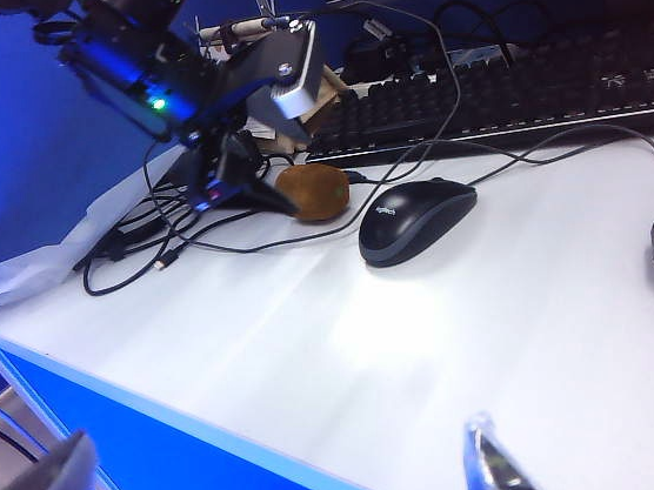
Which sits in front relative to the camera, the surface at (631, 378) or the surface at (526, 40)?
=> surface at (631, 378)
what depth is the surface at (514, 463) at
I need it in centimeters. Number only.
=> 25.1
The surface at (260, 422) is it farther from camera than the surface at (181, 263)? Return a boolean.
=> false
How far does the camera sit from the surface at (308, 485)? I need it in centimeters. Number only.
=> 29.0
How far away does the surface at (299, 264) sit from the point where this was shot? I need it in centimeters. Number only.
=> 44.6
